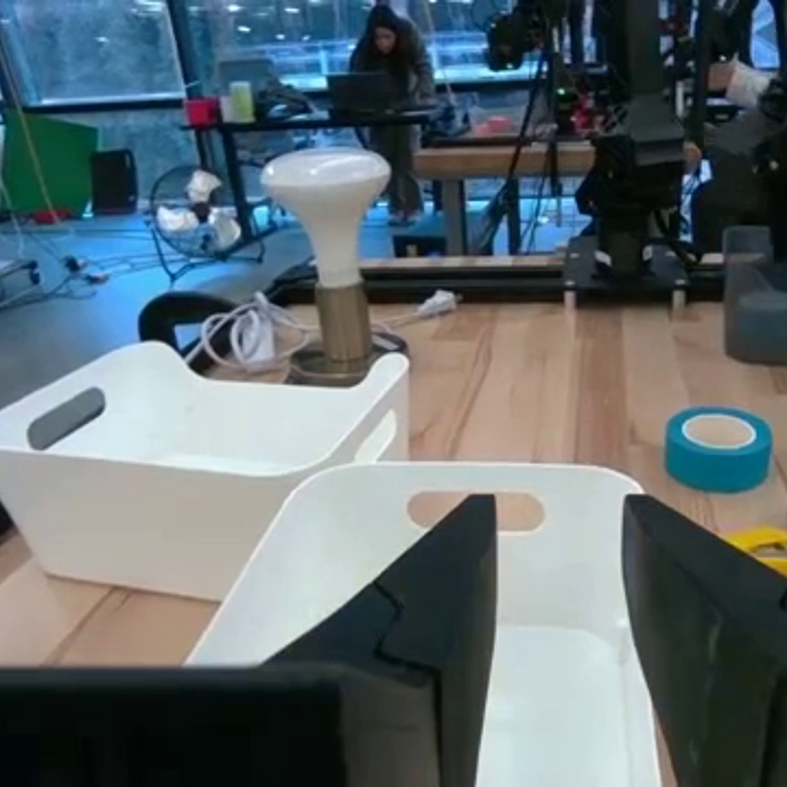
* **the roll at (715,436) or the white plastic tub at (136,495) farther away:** The roll
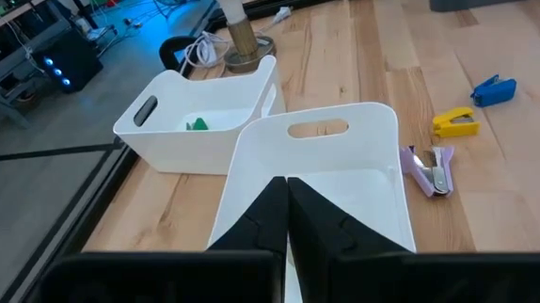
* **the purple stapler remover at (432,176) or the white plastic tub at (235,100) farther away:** The white plastic tub
